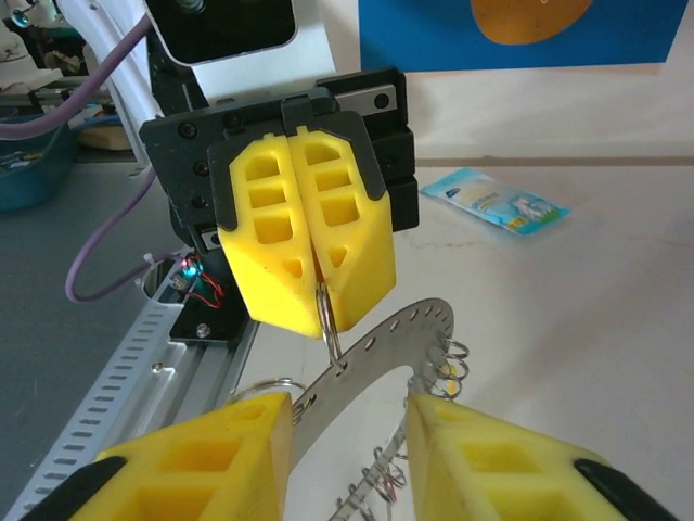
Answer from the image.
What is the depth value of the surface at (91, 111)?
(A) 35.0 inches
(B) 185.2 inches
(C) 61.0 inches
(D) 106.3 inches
A
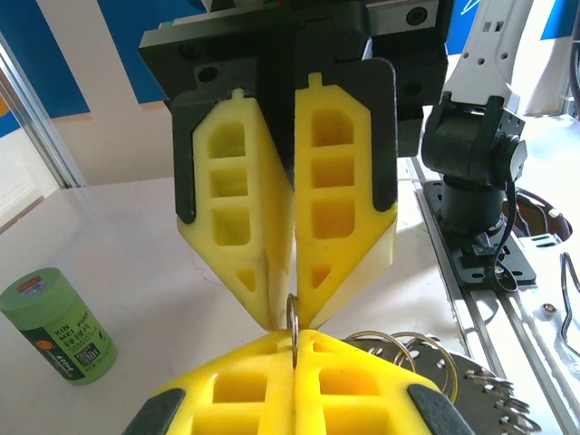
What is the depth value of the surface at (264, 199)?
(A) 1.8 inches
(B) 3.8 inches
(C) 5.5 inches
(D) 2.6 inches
B
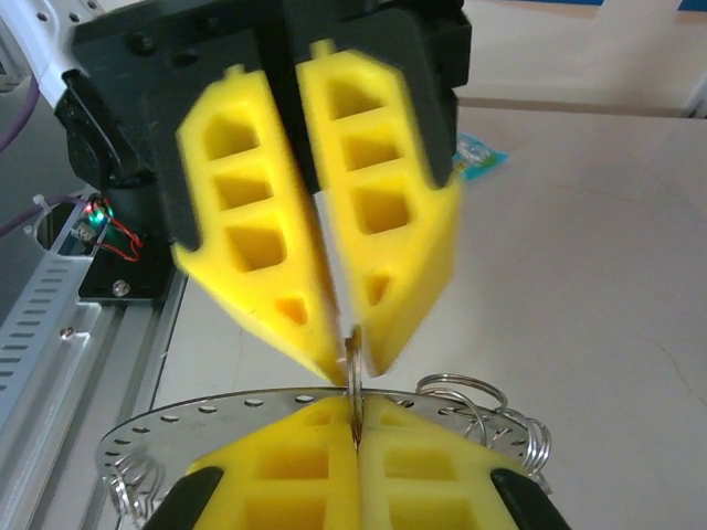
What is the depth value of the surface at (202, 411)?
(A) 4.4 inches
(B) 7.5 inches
A
